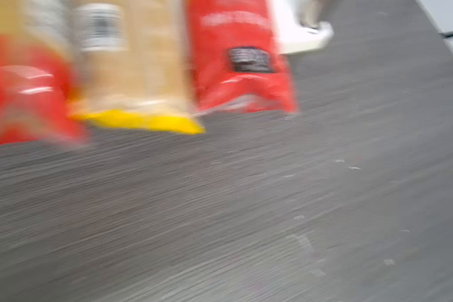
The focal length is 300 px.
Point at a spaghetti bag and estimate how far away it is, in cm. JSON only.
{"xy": [243, 78], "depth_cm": 21.7}
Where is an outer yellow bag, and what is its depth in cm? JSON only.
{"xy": [136, 88], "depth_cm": 19.9}
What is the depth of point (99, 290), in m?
0.23
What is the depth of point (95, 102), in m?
0.19
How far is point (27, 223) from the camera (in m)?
0.24
